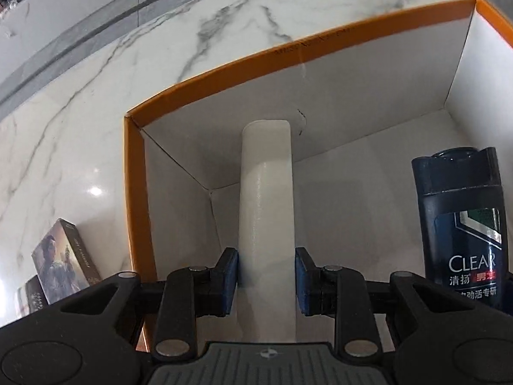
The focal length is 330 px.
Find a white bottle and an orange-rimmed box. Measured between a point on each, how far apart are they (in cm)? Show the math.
White bottle: pixel (265, 200), depth ≈ 15.1 cm
Orange-rimmed box: pixel (352, 32), depth ≈ 15.2 cm
Difference across the image ≈ 9.8 cm
Depth difference = 15.2 - 15.1 = 0.1 cm
Distance = √(difference across the image² + depth difference²) = √(9.8² + 0.1²) = 9.8 cm
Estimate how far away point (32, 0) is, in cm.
101.6
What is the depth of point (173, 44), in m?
0.354
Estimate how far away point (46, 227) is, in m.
0.294
